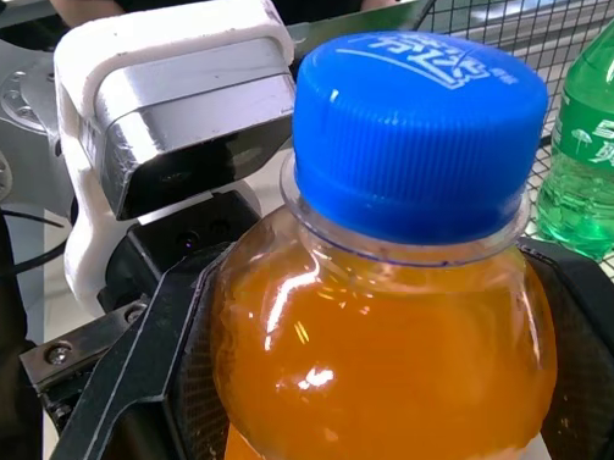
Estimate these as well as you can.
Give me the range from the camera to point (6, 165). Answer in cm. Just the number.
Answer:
18.1
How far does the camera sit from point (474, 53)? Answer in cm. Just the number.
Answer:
6.3
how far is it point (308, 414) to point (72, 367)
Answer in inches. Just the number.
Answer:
2.7
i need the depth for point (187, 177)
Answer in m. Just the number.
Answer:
0.101
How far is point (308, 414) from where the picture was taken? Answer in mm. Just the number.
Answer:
65
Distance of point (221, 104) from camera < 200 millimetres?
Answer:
Yes.
